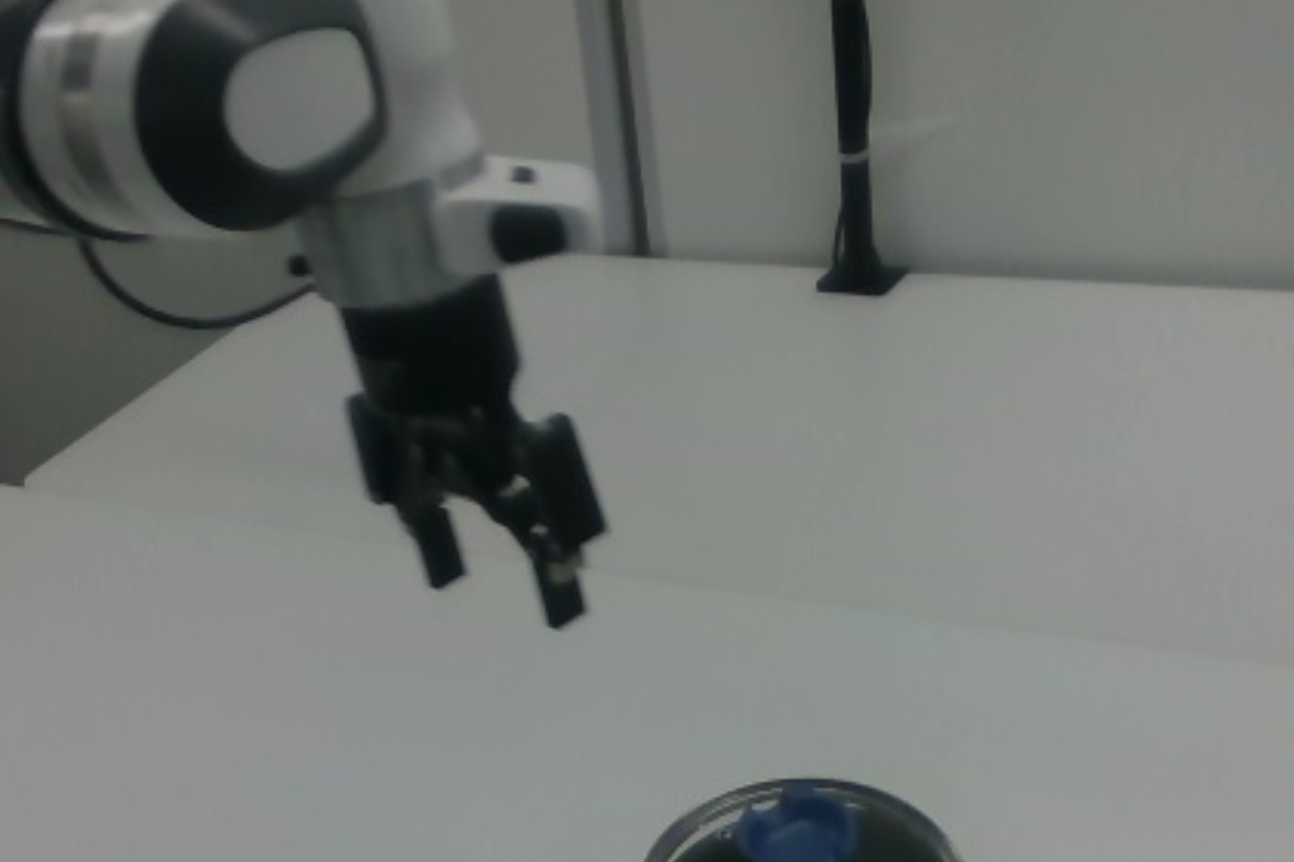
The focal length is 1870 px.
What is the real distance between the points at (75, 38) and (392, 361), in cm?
18.7
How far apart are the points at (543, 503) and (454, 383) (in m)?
0.065
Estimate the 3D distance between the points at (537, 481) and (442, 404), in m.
0.055
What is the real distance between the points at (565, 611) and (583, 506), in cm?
5.4
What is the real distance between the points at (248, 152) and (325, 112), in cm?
3.8
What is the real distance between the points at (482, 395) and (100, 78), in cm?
21.5
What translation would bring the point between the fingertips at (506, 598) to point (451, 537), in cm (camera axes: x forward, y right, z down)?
2.4, -2.9, -3.2
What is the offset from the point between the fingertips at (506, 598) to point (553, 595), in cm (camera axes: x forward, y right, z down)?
-4.7, 2.4, 0.0
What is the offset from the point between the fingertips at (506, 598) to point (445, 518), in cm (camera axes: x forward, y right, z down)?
1.9, -3.2, -4.1
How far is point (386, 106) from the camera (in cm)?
75.3
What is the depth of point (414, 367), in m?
0.816
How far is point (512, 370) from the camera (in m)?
0.840
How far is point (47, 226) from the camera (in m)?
0.774
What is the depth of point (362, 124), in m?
0.726
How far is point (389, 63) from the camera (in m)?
0.750
